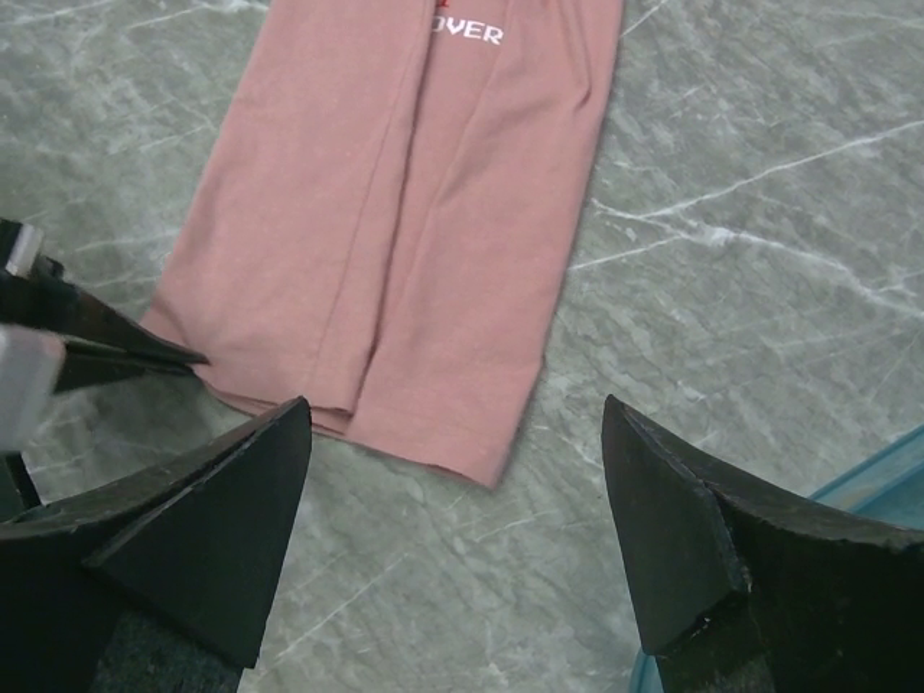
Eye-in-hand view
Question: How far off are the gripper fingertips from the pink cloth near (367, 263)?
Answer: 23.0 centimeters in a straight line.

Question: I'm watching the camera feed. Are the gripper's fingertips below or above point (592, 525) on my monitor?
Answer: The gripper's fingertips appear above point (592, 525) in the 2D image.

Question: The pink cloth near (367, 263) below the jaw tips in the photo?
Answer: No.

